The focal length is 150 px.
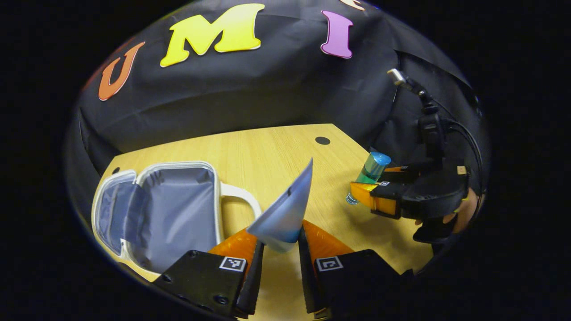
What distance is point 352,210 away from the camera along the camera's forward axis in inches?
10.74

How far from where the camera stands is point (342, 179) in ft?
1.138

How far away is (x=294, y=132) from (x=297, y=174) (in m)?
0.238

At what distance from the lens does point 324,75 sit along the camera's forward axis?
443 mm

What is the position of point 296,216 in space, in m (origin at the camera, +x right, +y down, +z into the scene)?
(0.010, 0.050, 0.105)

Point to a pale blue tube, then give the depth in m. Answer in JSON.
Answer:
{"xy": [285, 209], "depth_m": 0.091}

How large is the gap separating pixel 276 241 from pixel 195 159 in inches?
15.43

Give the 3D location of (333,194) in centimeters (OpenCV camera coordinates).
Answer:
(11.5, 8.5, 30.9)

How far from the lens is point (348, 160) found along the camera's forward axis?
42.0cm

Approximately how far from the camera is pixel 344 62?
1.338 ft

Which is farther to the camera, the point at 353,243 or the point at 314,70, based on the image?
the point at 314,70

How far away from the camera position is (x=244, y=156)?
15.60 inches

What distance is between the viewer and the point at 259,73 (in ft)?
1.240

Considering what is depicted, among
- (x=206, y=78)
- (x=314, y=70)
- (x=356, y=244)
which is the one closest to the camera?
(x=356, y=244)

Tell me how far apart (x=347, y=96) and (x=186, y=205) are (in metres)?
0.726

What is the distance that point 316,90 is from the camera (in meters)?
0.486

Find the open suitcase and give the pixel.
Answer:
[160, 209]

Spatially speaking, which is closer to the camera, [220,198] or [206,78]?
[220,198]

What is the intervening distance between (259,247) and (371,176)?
0.728ft
